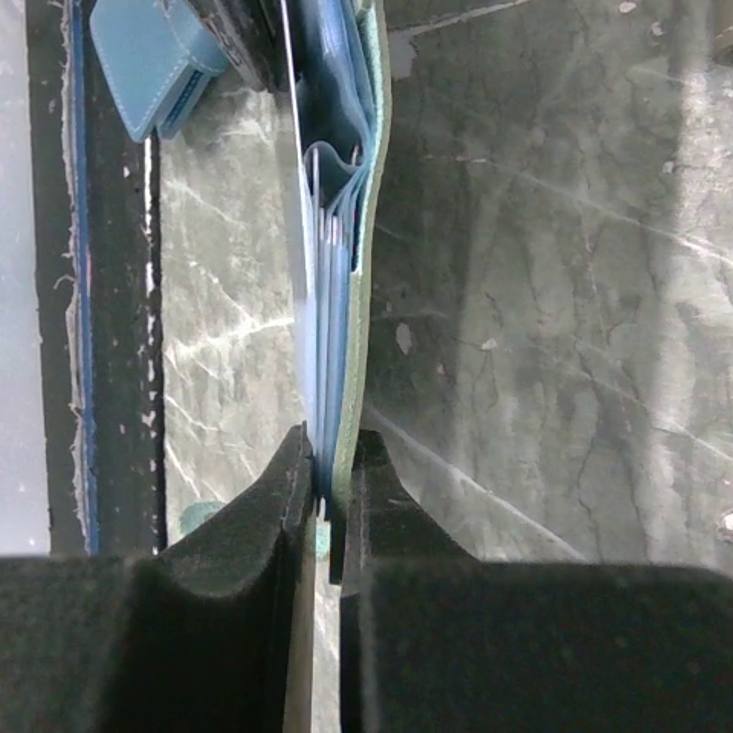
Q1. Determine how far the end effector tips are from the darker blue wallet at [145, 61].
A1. 6.6 inches.

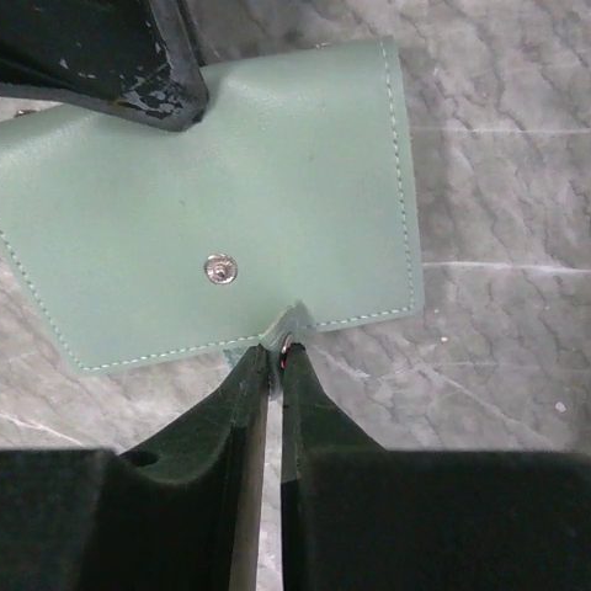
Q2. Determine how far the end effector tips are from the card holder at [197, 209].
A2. 1.8 inches.

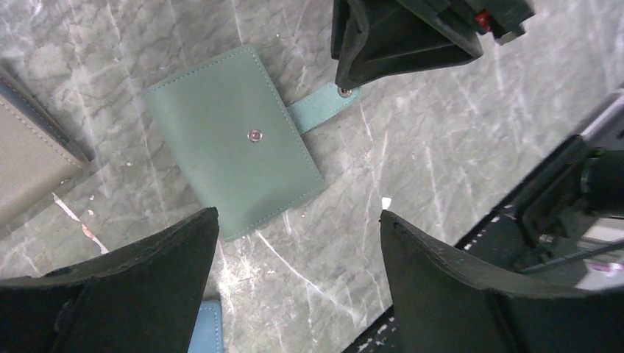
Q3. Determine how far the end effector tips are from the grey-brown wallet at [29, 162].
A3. 5.8 inches.

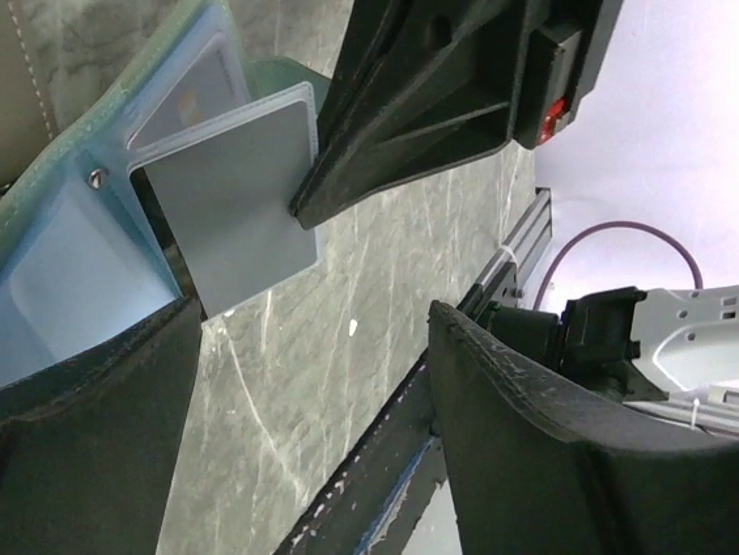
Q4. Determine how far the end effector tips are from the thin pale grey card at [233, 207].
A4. 1.9 inches.

